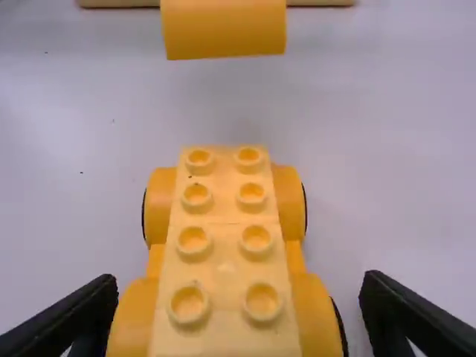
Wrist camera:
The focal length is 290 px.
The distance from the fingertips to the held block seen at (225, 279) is 1.1 inches.
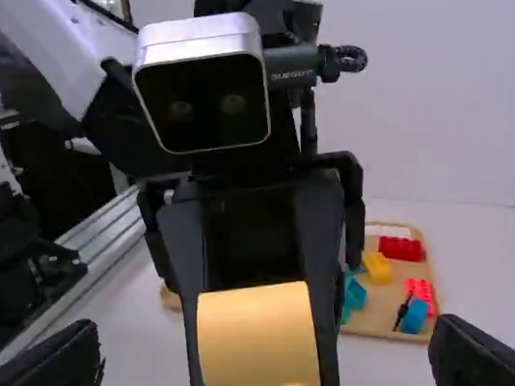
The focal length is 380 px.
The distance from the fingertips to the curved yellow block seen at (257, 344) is 0.3 inches.
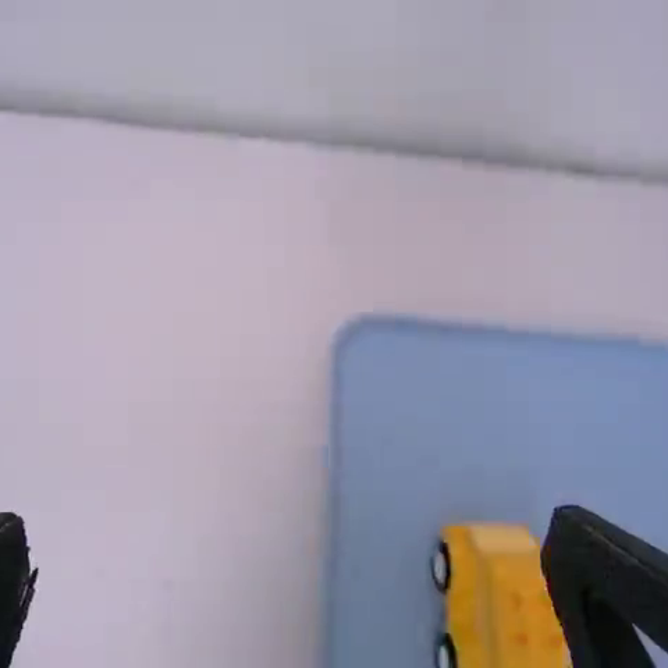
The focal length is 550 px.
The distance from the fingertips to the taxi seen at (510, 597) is 8.9 inches.
